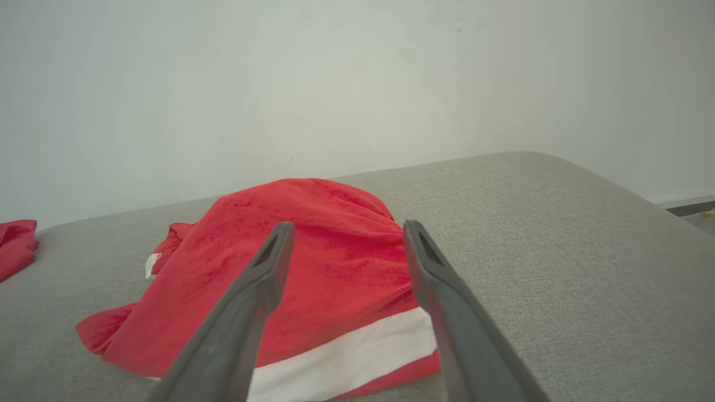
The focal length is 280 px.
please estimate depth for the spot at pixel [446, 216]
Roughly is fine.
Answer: Somewhere near 12 inches.
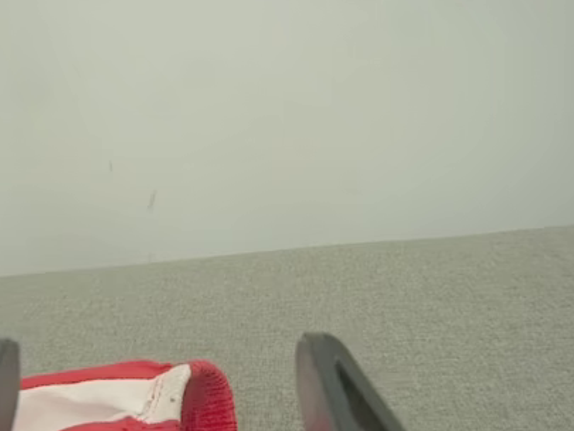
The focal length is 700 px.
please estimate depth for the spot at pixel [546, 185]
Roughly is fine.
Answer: Somewhere near 26 inches.
